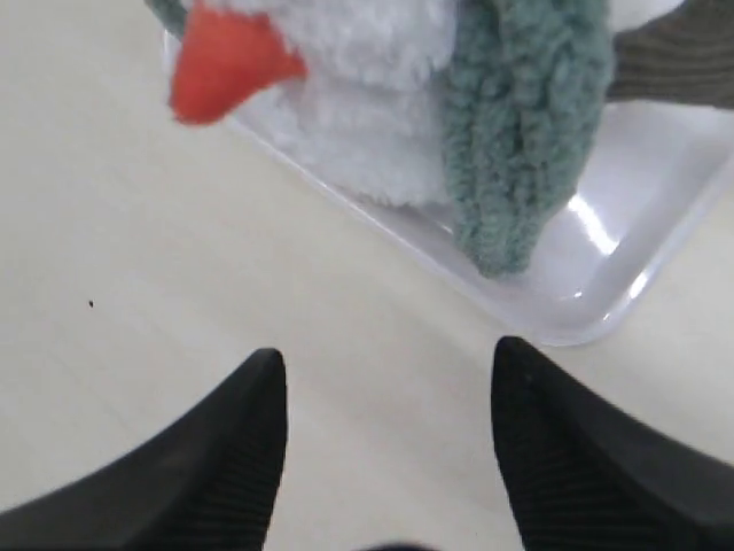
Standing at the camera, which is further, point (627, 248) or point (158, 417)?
point (158, 417)

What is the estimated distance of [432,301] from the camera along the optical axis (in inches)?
10.77

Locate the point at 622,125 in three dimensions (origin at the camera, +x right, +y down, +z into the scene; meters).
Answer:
(0.112, -0.055, 0.248)

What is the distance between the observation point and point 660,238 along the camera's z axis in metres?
0.248

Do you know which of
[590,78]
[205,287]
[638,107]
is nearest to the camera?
[590,78]

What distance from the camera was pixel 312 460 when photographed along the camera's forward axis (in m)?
0.295

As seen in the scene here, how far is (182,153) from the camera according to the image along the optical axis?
303 mm

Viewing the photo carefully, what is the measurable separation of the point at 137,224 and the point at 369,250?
0.437 ft

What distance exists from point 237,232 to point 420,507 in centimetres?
16.8

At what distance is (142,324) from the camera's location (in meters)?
0.316

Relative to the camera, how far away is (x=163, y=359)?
1.032 ft

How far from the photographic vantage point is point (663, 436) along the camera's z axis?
0.249ft

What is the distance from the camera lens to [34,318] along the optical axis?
335mm

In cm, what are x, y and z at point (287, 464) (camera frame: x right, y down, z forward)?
(-4.1, 11.1, 29.8)

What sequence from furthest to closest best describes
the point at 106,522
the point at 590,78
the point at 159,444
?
1. the point at 590,78
2. the point at 159,444
3. the point at 106,522

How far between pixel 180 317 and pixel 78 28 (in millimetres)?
168

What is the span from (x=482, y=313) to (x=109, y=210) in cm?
21.1

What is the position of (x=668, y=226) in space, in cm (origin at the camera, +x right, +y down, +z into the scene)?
(13.1, -1.1, 24.8)

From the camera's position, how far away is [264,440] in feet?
0.331

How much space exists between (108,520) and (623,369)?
0.246 meters

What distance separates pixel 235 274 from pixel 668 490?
260mm

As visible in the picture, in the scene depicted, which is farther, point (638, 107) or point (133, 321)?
point (133, 321)

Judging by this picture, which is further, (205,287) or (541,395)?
(205,287)
